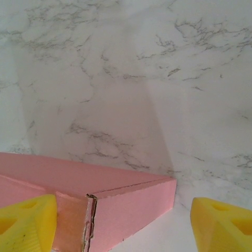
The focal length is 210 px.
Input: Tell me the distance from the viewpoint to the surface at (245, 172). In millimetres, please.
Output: 173
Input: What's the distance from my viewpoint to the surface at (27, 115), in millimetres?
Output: 329
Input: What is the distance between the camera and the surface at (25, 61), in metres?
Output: 0.366
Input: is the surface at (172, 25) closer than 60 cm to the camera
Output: yes
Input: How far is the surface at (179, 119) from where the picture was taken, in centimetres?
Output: 21.0
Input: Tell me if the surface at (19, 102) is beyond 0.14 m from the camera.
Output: yes
